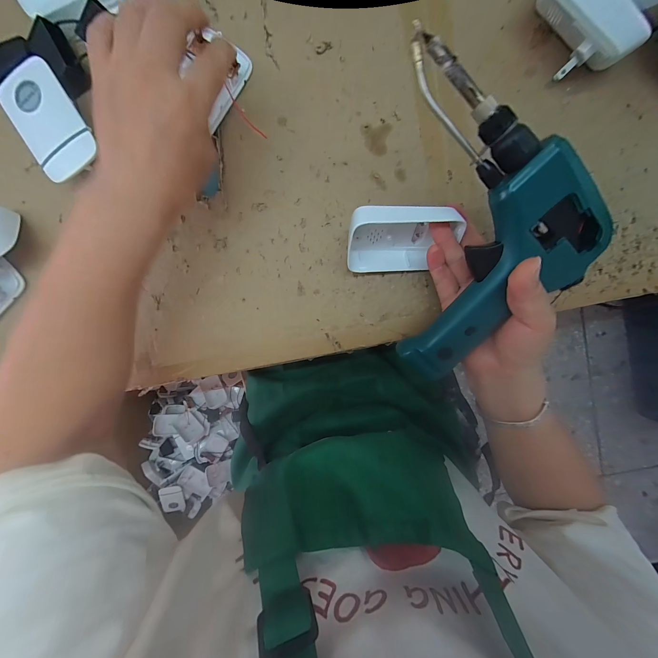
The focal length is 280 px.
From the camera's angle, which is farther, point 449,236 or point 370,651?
point 449,236

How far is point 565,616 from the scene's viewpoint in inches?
6.98

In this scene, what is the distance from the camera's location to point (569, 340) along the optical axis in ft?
3.303

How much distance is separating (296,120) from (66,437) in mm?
322

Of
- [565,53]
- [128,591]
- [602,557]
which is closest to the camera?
[128,591]

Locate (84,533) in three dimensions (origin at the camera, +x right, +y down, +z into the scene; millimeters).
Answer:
(-136, 113, 155)

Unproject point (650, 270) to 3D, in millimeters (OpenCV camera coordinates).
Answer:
(321, -58, 279)

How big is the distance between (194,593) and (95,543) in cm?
7.0

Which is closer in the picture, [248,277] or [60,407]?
[60,407]

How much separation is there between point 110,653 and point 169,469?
32.22 inches

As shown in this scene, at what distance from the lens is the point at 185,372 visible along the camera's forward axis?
0.286 meters

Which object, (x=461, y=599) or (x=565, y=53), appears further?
(x=565, y=53)

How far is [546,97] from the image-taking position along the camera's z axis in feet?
0.894

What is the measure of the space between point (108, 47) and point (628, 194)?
45.4cm

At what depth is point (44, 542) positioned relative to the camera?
146mm

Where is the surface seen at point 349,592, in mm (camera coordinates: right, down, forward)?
(14, 179, 189)

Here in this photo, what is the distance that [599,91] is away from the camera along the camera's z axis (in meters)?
0.267

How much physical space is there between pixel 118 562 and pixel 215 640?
0.070 meters

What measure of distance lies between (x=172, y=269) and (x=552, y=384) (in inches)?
51.82

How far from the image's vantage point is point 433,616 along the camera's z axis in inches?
6.74

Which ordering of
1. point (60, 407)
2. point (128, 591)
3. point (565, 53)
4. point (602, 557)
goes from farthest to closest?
point (565, 53)
point (602, 557)
point (60, 407)
point (128, 591)

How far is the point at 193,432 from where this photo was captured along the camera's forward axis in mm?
777

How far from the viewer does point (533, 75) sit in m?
0.267
